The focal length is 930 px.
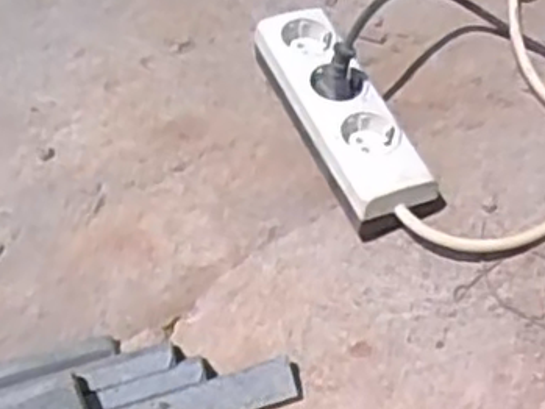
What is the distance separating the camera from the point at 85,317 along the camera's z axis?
639 millimetres

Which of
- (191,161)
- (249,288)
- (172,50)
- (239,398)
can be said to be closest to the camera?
(239,398)

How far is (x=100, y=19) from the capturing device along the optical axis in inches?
31.85

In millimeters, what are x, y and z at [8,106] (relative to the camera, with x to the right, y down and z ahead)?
(-208, -77, 769)

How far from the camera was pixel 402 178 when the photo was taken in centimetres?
61.4

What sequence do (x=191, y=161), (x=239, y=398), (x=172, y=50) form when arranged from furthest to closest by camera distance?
(x=172, y=50)
(x=191, y=161)
(x=239, y=398)

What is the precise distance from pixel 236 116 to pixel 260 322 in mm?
180

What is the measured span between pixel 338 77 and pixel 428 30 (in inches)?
5.24

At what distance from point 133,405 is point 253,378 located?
2.93 inches

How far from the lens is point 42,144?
74.1 cm

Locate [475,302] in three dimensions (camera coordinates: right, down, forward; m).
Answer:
(0.135, 0.065, 0.607)

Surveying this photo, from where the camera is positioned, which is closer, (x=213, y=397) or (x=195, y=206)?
(x=213, y=397)

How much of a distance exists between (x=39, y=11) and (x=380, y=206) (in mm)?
376

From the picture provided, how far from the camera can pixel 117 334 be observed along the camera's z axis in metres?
0.631

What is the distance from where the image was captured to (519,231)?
2.075ft

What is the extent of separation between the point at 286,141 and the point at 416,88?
11.1 centimetres

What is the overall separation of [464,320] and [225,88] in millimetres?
278

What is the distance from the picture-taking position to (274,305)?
62.6cm

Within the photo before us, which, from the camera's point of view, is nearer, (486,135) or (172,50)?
(486,135)

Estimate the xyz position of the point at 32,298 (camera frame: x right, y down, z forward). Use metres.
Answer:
(-0.163, 0.065, 0.656)

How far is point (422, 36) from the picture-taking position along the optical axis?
748mm

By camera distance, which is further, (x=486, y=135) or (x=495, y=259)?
(x=486, y=135)

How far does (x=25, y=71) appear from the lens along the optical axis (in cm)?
78.8
